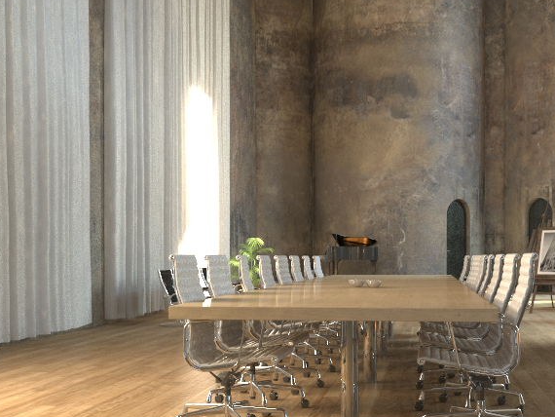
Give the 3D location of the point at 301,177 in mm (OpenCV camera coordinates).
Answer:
(702, -885, 25319)

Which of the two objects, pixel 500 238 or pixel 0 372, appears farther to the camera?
pixel 500 238

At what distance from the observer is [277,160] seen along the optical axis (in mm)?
24774

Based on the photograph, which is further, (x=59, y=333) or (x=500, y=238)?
(x=500, y=238)

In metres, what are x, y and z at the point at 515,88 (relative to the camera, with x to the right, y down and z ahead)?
(6.73, -3.37, 24.49)

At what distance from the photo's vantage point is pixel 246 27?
23.5 m

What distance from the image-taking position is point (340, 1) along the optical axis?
24.6 m

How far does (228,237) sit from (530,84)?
32.4 ft

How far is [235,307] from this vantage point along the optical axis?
4194 mm

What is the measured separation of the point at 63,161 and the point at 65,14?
190 centimetres

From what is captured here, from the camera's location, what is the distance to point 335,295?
5351 millimetres

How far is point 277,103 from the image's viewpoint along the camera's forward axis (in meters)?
24.9

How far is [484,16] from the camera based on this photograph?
25263 mm

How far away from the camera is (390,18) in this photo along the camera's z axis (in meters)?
23.9

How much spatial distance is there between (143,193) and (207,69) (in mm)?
5366

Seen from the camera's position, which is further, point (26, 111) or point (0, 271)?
point (26, 111)

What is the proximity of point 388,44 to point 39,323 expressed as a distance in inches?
626

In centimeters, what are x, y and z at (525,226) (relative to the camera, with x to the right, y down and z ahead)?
(693, 51, 2392)

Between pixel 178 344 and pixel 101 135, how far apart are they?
431 centimetres

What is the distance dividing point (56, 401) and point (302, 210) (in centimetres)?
1958

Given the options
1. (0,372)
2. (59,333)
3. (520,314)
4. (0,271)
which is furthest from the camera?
(59,333)

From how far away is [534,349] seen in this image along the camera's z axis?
9162 millimetres

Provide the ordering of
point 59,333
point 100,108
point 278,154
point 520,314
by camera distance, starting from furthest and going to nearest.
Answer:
point 278,154, point 100,108, point 59,333, point 520,314
